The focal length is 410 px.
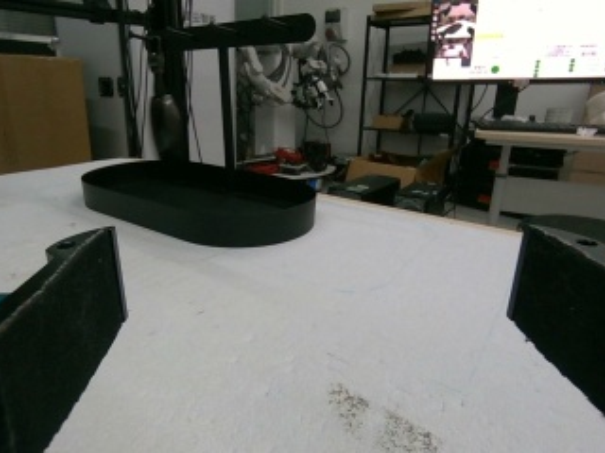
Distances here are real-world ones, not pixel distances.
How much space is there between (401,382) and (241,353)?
0.264 feet

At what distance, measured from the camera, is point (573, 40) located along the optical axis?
142.7 centimetres

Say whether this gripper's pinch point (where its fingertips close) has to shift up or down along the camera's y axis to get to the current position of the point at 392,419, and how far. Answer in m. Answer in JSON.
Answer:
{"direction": "down", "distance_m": 0.075}

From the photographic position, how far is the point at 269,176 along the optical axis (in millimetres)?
486

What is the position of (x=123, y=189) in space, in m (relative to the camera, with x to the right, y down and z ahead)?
(-0.232, -0.048, 0.517)

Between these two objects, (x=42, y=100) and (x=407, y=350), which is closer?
(x=407, y=350)

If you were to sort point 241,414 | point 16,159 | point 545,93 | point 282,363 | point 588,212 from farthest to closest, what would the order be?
1. point 545,93
2. point 588,212
3. point 16,159
4. point 282,363
5. point 241,414

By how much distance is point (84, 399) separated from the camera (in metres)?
0.17

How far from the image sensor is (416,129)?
284.1cm

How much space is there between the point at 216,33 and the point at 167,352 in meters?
0.35

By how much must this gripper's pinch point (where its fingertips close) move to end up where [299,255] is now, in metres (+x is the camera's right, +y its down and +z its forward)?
(-0.003, 0.018, 0.226)

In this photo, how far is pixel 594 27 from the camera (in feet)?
4.57

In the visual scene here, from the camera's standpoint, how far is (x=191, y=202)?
0.47m

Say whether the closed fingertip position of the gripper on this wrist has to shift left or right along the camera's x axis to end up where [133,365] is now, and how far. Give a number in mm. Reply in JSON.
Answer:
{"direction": "left", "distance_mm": 85}

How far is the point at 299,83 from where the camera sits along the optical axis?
3.02 meters

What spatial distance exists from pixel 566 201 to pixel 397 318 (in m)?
1.75

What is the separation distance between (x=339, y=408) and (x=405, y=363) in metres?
0.05

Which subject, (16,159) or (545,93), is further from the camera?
(545,93)

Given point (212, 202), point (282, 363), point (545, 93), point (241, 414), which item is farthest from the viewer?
point (545, 93)

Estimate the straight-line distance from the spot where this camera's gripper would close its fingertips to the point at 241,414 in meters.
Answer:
0.10

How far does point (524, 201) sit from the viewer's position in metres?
1.77

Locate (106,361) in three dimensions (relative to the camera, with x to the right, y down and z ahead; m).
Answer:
(-0.099, 0.068, 0.199)

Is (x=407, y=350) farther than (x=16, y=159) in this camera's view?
No

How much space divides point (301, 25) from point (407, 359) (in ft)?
1.06

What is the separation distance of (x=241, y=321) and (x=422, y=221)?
255mm

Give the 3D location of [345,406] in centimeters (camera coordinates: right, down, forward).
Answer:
(1.8, 7.9, 18.2)

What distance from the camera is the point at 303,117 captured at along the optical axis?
11.240ft
